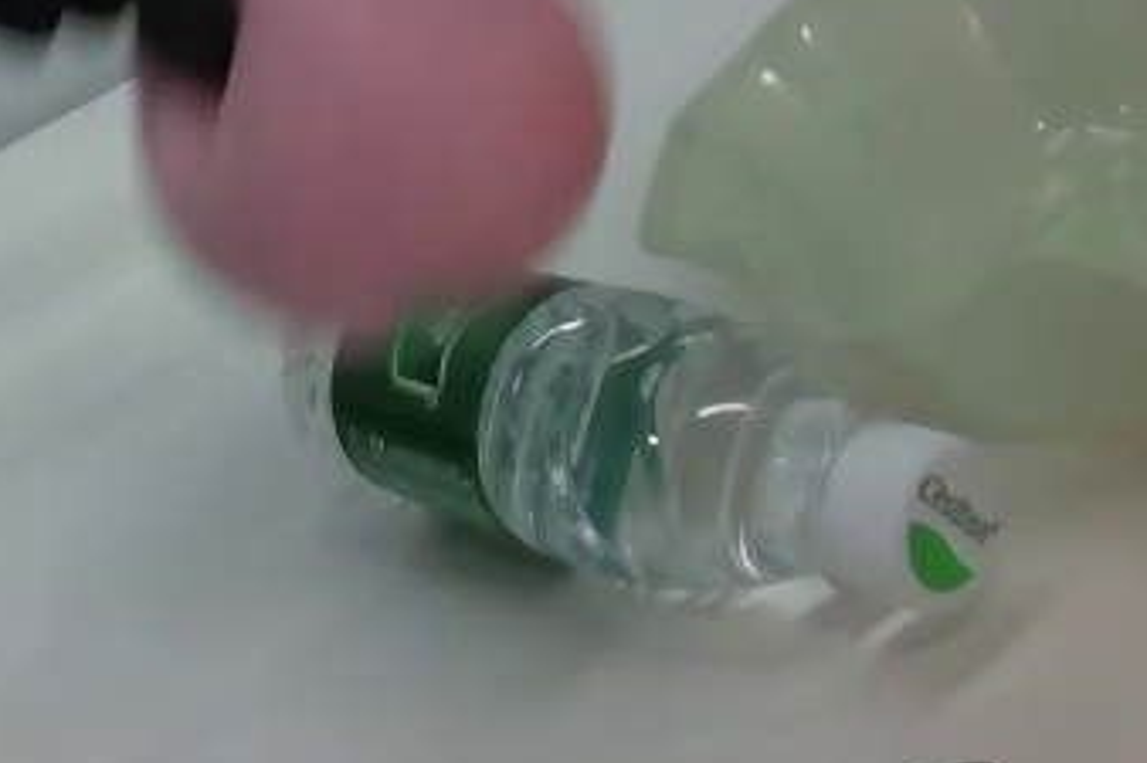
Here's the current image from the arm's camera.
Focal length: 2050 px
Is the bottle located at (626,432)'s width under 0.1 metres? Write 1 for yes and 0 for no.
1
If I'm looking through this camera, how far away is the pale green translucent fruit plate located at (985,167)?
0.517 metres
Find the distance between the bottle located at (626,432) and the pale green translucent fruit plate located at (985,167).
0.167 metres
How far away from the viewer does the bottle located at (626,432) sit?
0.403 metres
